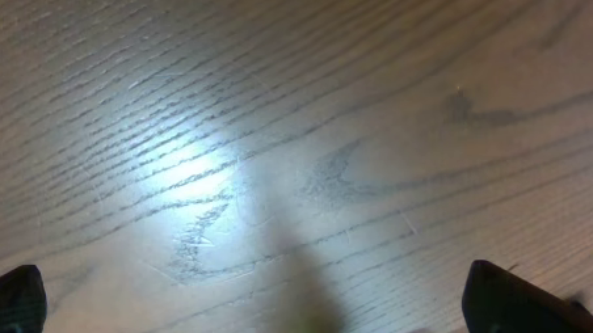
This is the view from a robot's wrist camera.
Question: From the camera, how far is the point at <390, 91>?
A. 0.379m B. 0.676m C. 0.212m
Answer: C

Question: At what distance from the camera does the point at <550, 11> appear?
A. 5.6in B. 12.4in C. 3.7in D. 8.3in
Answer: D

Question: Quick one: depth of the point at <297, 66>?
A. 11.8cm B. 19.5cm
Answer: B

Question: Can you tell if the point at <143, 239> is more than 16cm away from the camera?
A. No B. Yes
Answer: B

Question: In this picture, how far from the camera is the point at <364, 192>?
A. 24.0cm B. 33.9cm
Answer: A

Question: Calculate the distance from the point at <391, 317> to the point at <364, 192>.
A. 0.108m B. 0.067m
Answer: A

